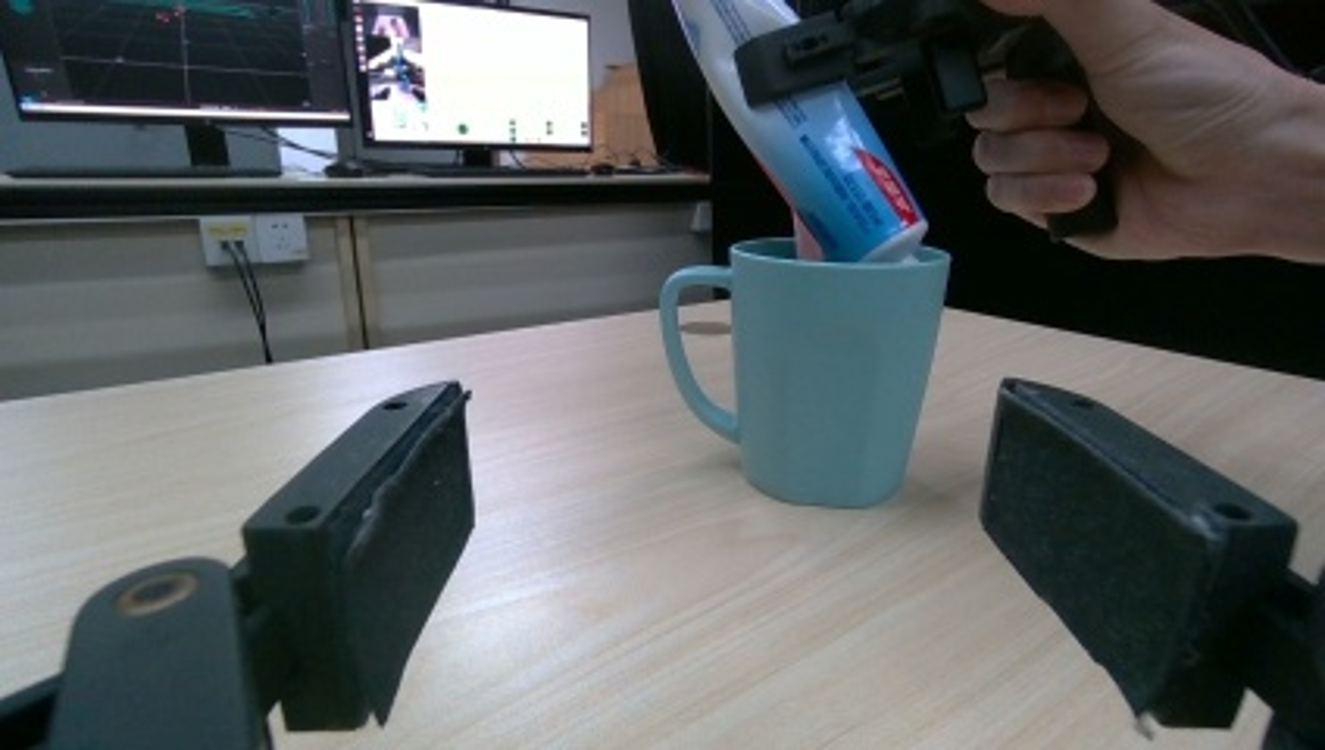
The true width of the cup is 11 cm.
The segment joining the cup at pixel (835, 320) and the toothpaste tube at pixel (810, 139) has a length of 7 cm.
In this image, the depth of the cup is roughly 25 cm.
